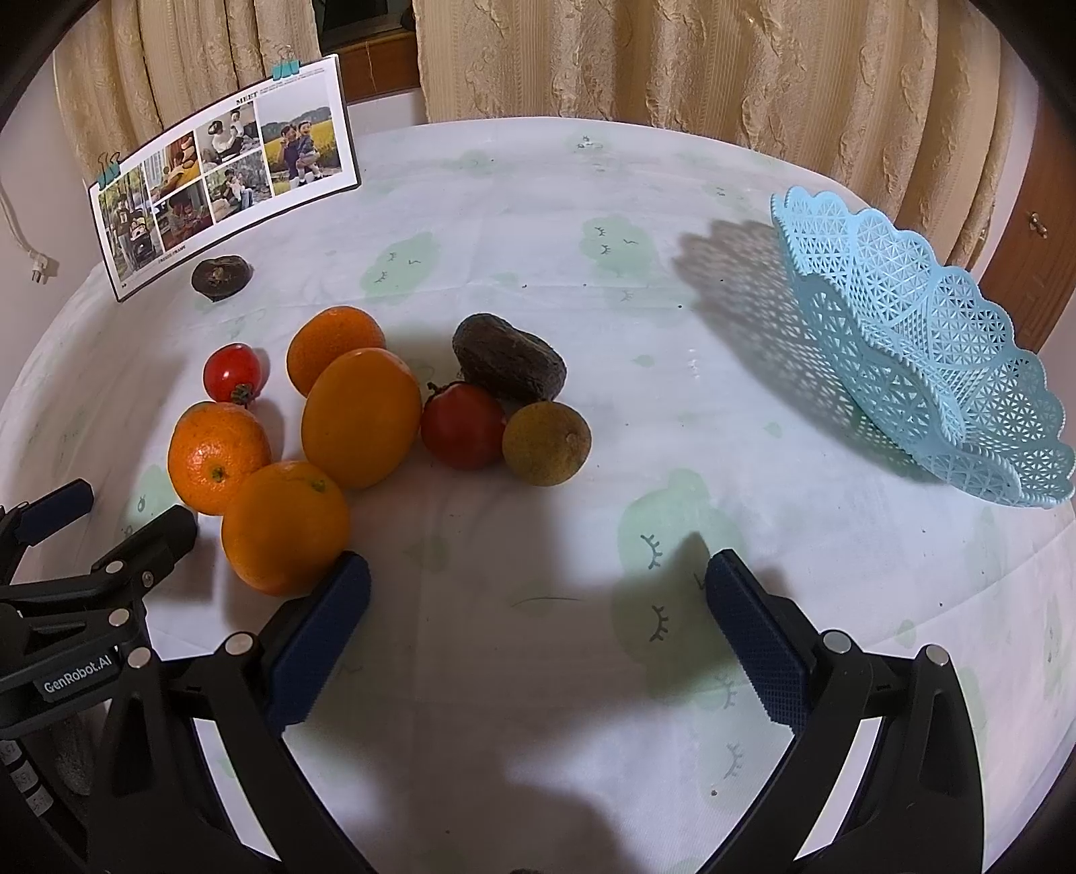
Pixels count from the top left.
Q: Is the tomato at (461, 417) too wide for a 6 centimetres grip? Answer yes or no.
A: no
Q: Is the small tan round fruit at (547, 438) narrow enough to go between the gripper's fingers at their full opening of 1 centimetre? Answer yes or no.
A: no
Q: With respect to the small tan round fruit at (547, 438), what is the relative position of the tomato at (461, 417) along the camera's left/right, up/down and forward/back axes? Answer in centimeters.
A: left: 2.5 centimetres / up: 0.6 centimetres / forward: 0.6 centimetres
